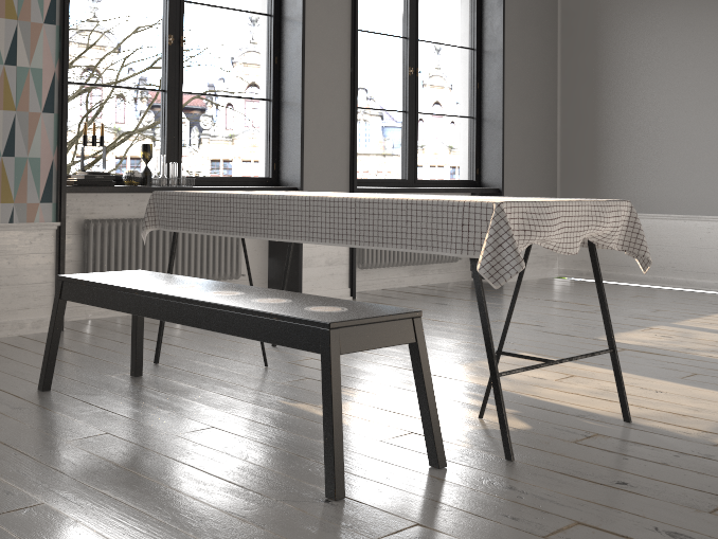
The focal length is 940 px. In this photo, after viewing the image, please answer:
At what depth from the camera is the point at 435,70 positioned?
55314 mm

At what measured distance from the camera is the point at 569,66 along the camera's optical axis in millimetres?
8458

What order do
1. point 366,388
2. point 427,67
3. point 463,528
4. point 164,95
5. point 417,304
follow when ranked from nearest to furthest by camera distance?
point 463,528 < point 366,388 < point 164,95 < point 417,304 < point 427,67

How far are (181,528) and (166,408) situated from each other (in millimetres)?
1203

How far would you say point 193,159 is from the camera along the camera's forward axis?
141 feet

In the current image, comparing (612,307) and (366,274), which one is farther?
(366,274)

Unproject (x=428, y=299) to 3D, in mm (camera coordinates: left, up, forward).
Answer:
(-492, -205, 6846)

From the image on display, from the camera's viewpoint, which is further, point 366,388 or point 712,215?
point 712,215

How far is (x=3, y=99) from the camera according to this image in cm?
476

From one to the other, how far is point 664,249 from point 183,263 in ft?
13.7

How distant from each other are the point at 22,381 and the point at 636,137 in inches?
231

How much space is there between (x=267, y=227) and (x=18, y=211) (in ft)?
6.38

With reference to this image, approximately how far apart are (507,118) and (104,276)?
5127 mm

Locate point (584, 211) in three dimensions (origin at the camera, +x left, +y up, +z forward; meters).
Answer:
(-0.76, 0.20, 3.22)

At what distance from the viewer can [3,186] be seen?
15.8 ft

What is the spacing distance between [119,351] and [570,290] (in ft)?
13.5

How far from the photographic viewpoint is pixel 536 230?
2978 millimetres

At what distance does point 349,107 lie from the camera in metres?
6.63

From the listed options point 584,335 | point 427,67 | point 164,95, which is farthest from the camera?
point 427,67

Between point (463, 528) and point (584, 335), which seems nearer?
point (463, 528)

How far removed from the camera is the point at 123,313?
18.8ft

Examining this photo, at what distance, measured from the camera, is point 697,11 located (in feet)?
25.0

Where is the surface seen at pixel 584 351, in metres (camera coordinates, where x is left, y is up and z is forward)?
(-1.13, -0.40, 4.90)
